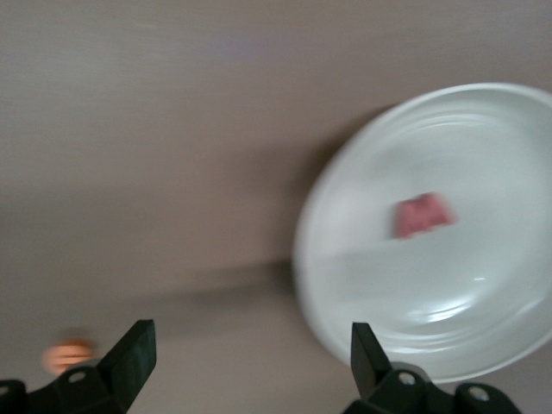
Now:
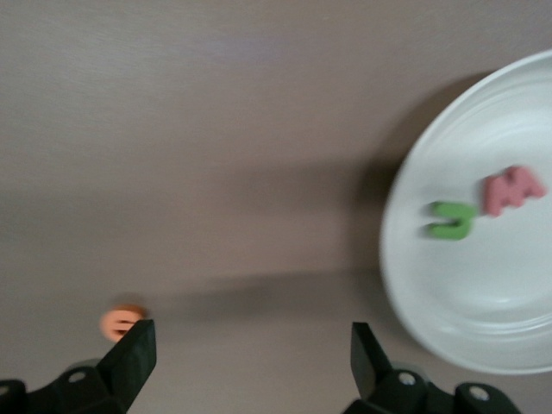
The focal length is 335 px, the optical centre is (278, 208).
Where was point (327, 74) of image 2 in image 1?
[240, 116]
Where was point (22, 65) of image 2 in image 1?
out of view
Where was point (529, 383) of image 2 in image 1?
hidden
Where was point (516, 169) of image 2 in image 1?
[429, 196]
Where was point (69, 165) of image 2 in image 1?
[1, 214]
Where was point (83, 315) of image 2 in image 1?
[31, 351]
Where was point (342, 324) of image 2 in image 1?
[282, 344]
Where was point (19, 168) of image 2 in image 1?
out of view
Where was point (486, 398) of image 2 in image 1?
on the gripper
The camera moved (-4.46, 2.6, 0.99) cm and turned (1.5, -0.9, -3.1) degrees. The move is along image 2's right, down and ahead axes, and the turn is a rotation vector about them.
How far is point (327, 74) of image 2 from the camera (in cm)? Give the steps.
In image 1: (240, 116)
Lens distortion: small
Without the rotation = (240, 116) rotated by (-1.5, 0.9, 3.1) degrees = (250, 124)
Disparity in x = 250 - 327 = -77 px
Pixels from centre = 250 - 278 = -28 px
Depth = (focal length * move right - pixels from centre * move ahead) / disparity = (335 * (-4.46) - (-28) * 0.99) / (-77) = (-1494.1 - (-27.72)) / (-77) = -1466.38 / (-77) = 19.0 cm
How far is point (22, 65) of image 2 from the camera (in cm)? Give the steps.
In image 1: out of view, so can't triangulate
Depth ~ 18.5 cm
